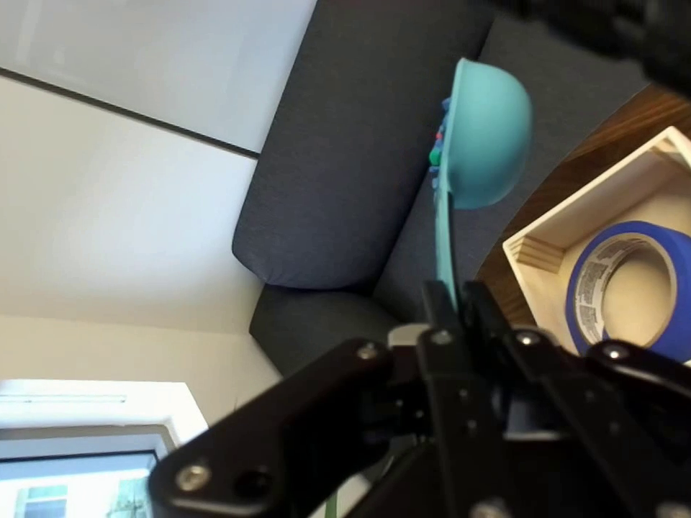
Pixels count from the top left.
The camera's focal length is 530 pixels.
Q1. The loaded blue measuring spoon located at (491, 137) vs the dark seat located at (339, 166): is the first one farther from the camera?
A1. nope

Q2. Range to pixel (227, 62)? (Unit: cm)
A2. Its depth is about 139.3 cm.

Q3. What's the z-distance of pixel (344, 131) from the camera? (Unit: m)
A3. Maybe 1.336 m.

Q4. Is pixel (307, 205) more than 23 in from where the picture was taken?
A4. yep

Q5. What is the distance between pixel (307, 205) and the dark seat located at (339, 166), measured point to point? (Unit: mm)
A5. About 131 mm, straight-line.

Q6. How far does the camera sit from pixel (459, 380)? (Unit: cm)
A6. About 10.2 cm from the camera.

